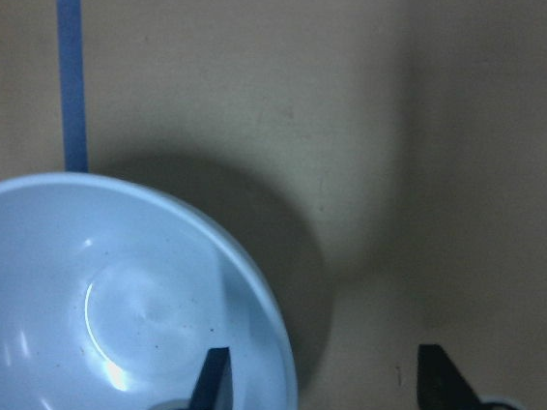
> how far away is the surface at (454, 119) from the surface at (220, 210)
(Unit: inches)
4.0 inches
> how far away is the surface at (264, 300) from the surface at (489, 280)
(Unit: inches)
3.7 inches
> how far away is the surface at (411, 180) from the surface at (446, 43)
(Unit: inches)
2.1 inches
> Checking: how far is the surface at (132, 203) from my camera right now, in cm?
17.1 centimetres
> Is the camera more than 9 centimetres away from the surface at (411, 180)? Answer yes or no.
yes
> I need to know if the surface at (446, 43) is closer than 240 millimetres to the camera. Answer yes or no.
yes
